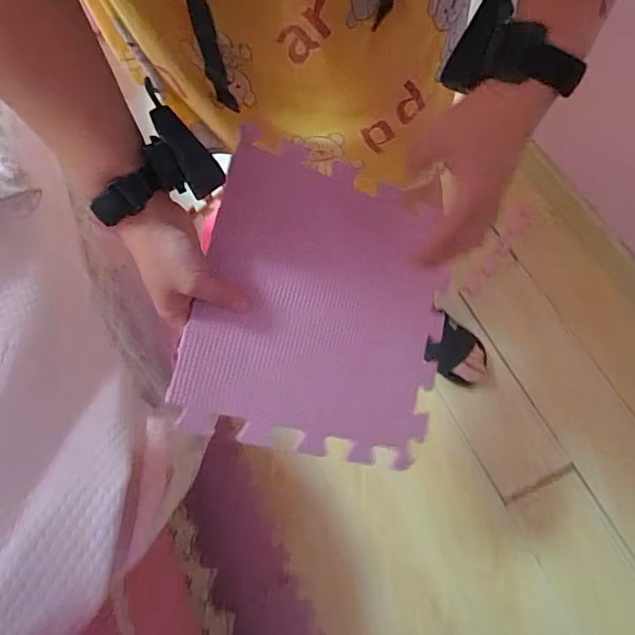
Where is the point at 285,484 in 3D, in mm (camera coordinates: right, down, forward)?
(-65, 335, 939)

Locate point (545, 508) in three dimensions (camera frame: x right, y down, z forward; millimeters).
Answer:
(420, 351, 860)

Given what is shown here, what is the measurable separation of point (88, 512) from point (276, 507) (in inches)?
20.10

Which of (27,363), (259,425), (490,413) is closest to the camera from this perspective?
(259,425)

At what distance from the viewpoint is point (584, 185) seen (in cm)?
103.3

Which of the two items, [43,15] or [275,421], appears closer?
[43,15]

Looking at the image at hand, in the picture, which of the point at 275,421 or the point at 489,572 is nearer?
the point at 275,421

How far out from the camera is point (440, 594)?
0.846 meters

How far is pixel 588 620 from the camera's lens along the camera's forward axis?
0.784 m

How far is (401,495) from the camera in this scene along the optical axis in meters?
0.921

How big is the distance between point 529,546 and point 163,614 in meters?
0.625

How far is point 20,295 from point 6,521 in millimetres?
281

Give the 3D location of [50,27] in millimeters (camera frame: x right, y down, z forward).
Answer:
(-182, -198, 319)

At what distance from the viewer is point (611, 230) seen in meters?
0.994

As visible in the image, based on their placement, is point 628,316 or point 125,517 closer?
point 125,517

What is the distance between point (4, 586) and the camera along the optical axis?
0.416 meters

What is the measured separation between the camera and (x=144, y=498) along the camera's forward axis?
53.4cm

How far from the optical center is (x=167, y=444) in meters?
0.605

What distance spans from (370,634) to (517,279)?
76.2 centimetres

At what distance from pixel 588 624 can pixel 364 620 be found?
37.7 centimetres

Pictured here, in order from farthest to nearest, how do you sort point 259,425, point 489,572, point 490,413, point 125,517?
point 490,413 → point 489,572 → point 125,517 → point 259,425

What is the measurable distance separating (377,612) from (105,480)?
1.999 ft

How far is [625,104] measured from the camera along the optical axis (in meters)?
0.935
